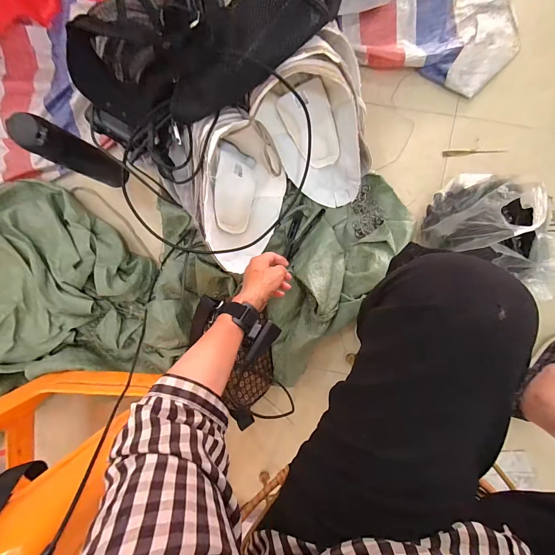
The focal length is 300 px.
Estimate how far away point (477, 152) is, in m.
0.647
